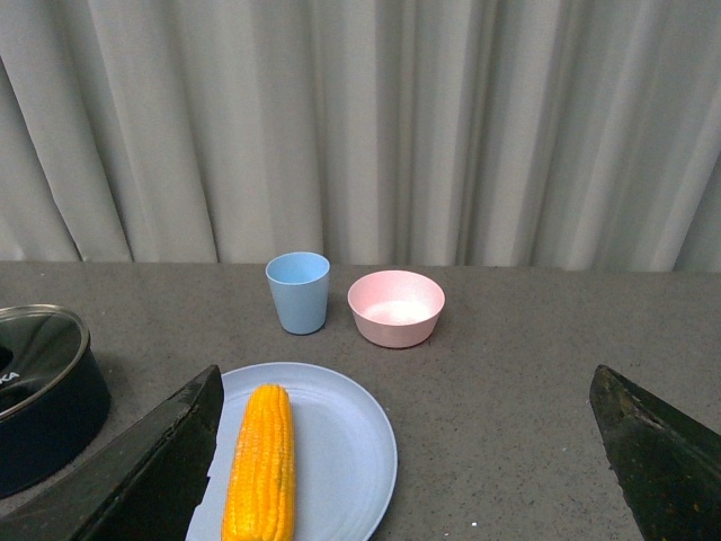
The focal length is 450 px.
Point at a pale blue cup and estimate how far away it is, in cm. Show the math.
Position in the image: (296, 267)
Endpoints: (297, 253), (297, 334)
Size in the image = 334 - 253 = 81 px
Physical size ≈ 10.5 cm
Depth = focal length × physical size / size in the image = 450 × 10.5 / 81 = 58.3 cm
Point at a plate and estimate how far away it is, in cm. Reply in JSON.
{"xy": [346, 453], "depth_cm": 40.3}
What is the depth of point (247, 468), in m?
0.343
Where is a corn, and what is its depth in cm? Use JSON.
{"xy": [259, 513], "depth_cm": 31.1}
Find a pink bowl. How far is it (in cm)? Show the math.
Position in the image: (397, 304)
Endpoints: (352, 309), (441, 309)
Size in the image = 441 - 352 = 89 px
Physical size ≈ 11.3 cm
Depth = focal length × physical size / size in the image = 450 × 11.3 / 89 = 57.1 cm
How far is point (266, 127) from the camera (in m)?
0.605
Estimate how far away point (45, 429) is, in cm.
37.6
